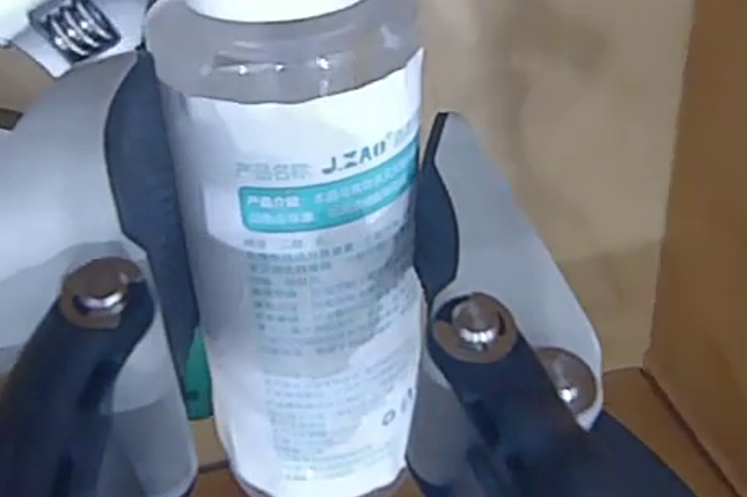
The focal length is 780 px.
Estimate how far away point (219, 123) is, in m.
0.10
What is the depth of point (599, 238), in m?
0.23
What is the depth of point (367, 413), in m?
0.13
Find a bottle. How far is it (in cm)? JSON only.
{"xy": [289, 59], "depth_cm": 10.2}
